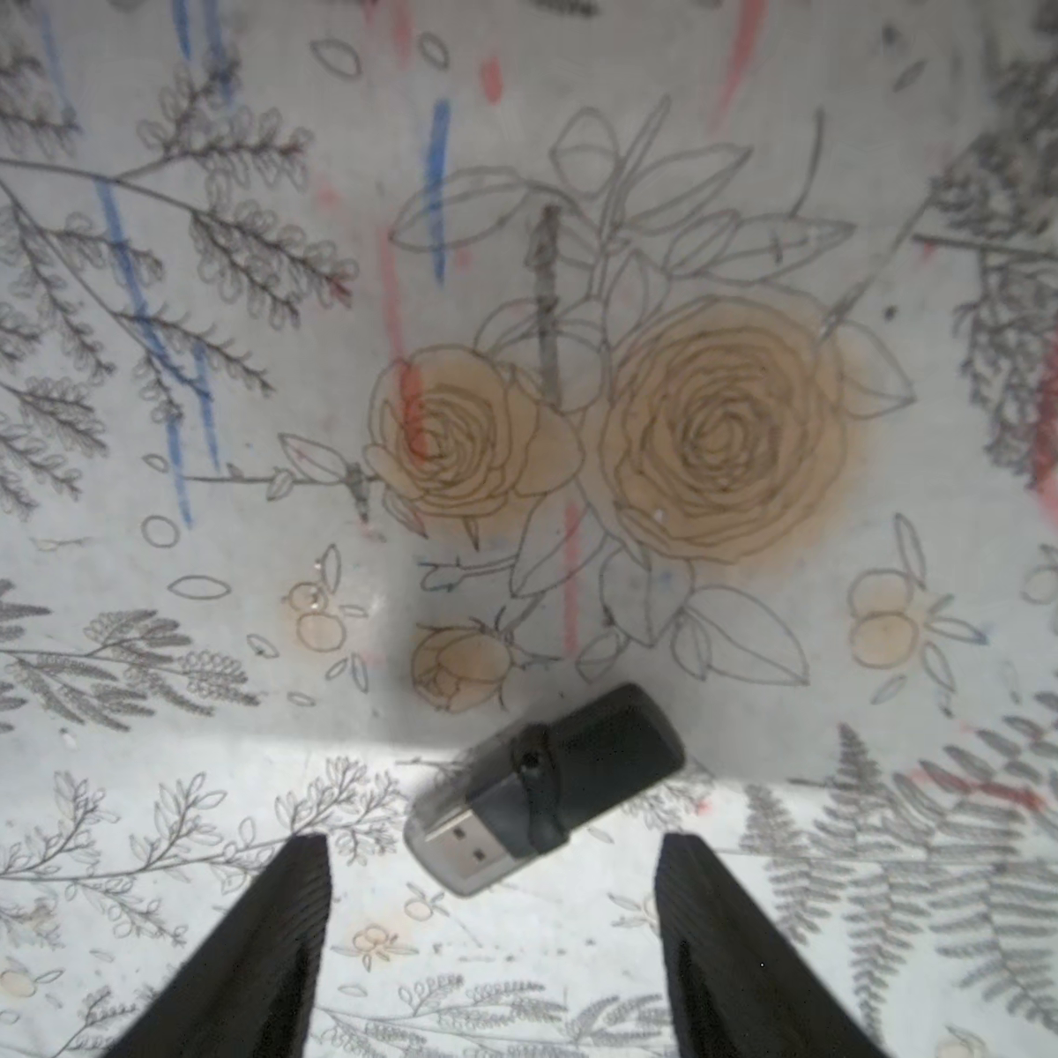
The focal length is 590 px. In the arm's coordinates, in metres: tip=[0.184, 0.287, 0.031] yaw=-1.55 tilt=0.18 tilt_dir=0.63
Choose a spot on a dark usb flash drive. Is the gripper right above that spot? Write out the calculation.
Dark usb flash drive: at (574, 765)
Where the gripper would land: (504, 802)
Gap right in the picture ≈ 0.012 m
Gap up in the picture ≈ 0.008 m
Picture right, in the arm's axes = (cos(yaw), sin(yaw)) = (cos(-1.55), sin(-1.55)) = (0.021, -1.000)
Picture up, in the arm's axes = (-sin(yaw), cos(yaw)) = (1.000, 0.021)
Move = gap right · picture right + gap up · picture up = 0.012 · (0.021, -1.000) + 0.008 · (1.000, 0.021) = (0.008, -0.012) m
Target = tip + move = (0.184, 0.287) + (0.008, -0.012) = (0.192, 0.275) m
Distance to move = √(0.008² + (-0.012)²) = 0.014 m
Lined up (within 0.02 m)? 0.014 < 0.02, so yes
